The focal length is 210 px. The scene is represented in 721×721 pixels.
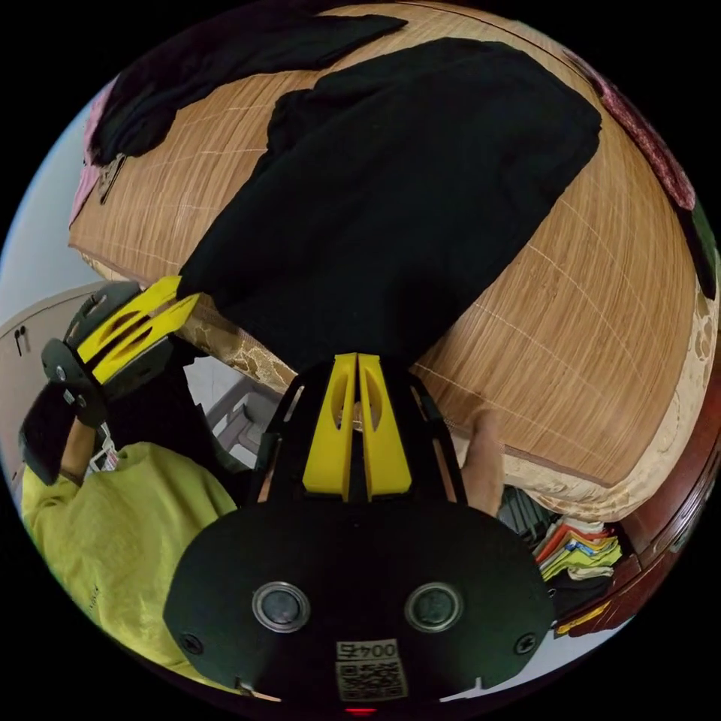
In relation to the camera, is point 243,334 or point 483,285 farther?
point 243,334

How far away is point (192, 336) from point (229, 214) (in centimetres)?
18.1

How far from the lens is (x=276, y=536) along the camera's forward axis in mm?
40

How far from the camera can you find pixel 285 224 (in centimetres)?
14.4

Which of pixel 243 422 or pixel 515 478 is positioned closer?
pixel 515 478

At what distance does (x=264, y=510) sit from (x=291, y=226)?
18.7 centimetres

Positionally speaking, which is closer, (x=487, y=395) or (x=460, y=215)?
(x=460, y=215)

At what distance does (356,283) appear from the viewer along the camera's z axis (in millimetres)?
163

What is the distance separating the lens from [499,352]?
0.577 ft

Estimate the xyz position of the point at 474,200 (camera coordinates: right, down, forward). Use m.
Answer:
(0.093, -0.134, 0.122)

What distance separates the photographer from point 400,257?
151mm

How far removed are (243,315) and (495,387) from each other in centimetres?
26.5

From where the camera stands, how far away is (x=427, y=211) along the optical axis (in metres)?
0.133

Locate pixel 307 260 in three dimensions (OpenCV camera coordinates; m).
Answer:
(-0.043, -0.088, 0.157)

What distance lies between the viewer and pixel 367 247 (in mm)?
151

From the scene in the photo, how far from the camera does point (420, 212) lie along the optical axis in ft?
0.442

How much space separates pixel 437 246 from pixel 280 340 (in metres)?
0.160

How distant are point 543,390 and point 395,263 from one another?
0.210 metres

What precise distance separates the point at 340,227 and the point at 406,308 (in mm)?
85

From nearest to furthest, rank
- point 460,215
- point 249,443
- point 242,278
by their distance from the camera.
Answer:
1. point 460,215
2. point 242,278
3. point 249,443

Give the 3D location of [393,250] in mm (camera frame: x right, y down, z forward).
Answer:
(27, -92, 150)

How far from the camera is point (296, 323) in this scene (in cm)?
18.0

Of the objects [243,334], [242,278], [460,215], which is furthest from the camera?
[243,334]
